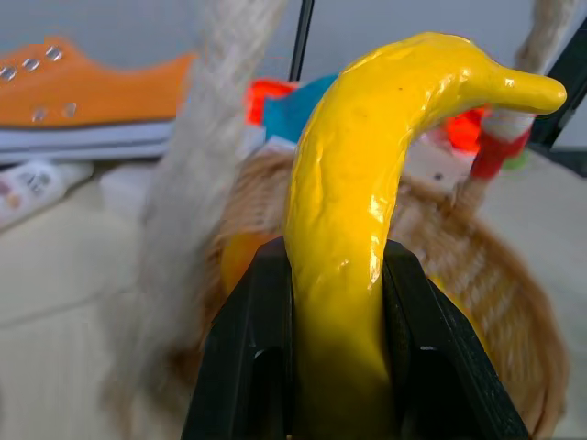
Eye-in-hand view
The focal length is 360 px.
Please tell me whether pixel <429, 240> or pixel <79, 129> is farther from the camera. pixel <79, 129>
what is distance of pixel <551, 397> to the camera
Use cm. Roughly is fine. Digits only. 14
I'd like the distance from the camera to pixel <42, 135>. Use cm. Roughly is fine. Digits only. 28
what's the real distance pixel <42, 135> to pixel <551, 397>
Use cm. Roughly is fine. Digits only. 36
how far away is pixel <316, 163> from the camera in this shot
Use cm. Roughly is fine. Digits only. 8
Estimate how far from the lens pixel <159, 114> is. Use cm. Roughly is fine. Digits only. 29
